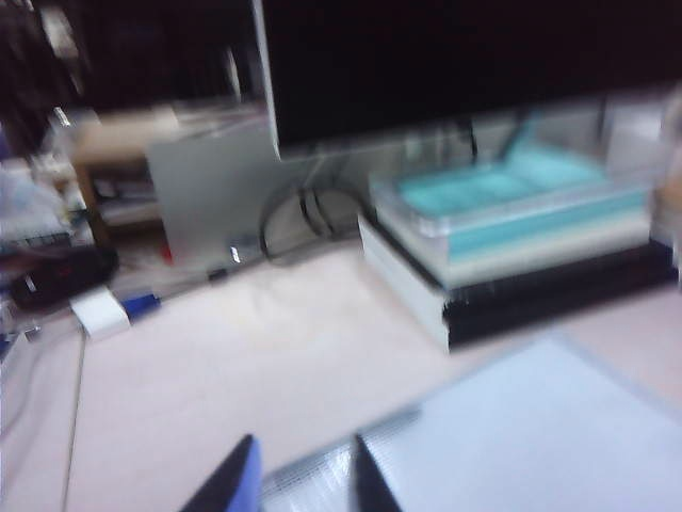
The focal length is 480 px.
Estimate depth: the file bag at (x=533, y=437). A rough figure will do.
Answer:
36cm
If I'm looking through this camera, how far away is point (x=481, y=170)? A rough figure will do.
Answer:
59cm
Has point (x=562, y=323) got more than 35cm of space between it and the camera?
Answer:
yep
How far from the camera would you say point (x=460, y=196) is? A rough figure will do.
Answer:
53cm
